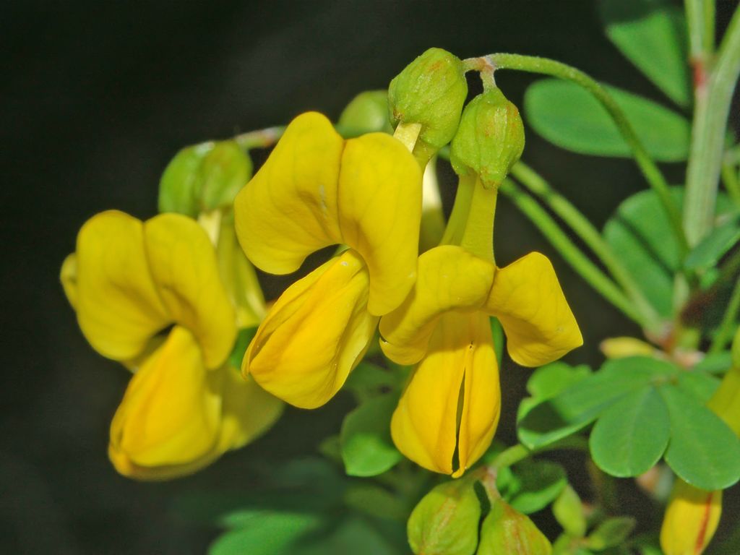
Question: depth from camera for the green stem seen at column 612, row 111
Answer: About 8.5 cm.

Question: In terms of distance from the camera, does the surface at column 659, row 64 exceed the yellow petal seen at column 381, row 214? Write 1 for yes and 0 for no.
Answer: 1

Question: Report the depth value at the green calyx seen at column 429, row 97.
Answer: The camera is 7.9 cm from the green calyx seen at column 429, row 97.

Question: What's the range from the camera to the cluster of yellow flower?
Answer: That's 8.2 cm.

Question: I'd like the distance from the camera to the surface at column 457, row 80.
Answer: Estimated at 8.0 cm.

